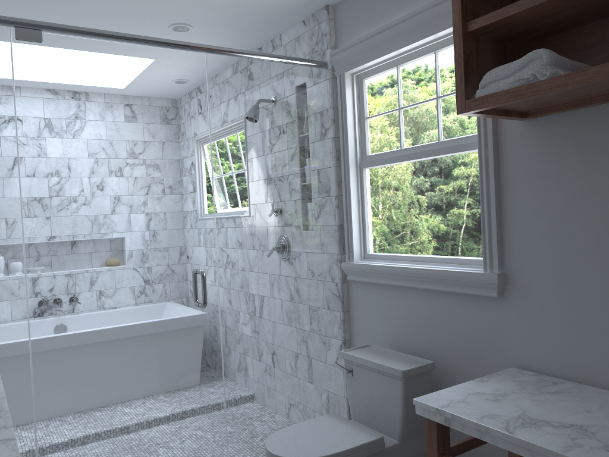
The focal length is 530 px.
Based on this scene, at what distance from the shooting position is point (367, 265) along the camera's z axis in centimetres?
271

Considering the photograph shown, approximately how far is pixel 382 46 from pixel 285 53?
2.98ft

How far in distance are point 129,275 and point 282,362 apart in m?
2.13

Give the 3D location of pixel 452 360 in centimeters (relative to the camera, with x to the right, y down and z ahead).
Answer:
(65, 58, 233)

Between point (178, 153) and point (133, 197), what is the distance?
0.98 metres

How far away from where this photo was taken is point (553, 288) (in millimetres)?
1910

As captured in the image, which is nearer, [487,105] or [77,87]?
[487,105]

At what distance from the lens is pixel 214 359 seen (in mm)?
5964

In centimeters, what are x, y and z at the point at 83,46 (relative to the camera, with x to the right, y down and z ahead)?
(-261, -215, 622)

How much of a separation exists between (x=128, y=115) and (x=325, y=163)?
9.26ft

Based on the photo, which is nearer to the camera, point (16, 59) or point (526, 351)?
point (526, 351)

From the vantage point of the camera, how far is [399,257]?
2.64m

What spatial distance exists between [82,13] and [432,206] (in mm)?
12297

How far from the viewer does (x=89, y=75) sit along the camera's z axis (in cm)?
688

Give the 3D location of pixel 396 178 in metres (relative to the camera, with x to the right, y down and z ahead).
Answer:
(2.57, -1.41, 14.76)

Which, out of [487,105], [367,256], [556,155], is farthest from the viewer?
[367,256]

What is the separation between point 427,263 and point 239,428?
10.6ft

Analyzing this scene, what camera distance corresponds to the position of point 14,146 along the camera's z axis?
627 centimetres

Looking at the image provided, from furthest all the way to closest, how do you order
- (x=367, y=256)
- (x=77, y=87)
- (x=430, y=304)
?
(x=77, y=87) > (x=367, y=256) > (x=430, y=304)

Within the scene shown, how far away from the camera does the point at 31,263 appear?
585 centimetres

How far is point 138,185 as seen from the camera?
6.72 metres

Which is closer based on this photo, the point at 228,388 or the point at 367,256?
the point at 367,256

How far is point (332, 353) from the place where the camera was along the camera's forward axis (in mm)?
5391
